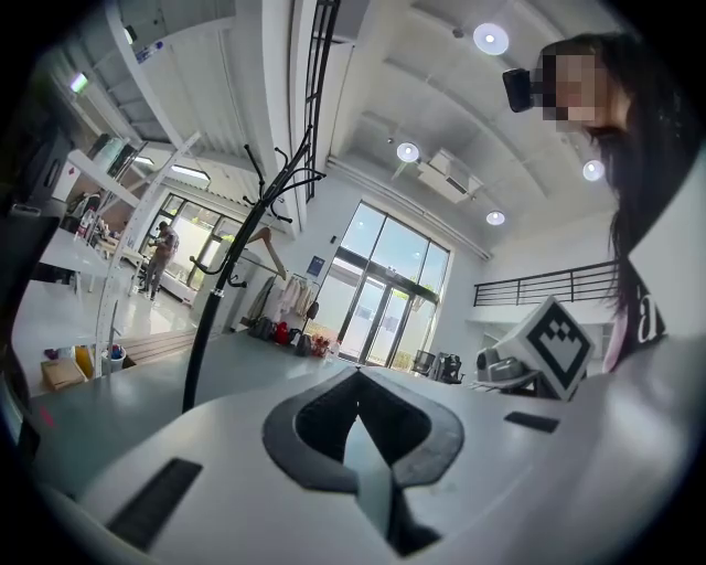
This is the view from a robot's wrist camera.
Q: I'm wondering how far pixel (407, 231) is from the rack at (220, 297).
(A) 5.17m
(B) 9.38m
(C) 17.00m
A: A
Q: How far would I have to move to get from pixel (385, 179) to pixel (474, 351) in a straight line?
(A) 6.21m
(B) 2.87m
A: A
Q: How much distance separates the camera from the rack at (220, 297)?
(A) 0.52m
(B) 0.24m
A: A
